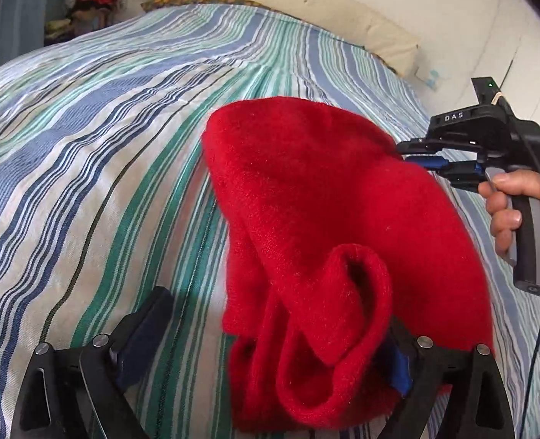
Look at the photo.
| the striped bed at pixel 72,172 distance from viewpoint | 4.4 inches |
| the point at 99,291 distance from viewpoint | 3.1 inches |
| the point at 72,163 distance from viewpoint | 4.6 inches |
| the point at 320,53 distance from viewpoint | 37.2 inches |
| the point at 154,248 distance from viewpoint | 4.1 inches |
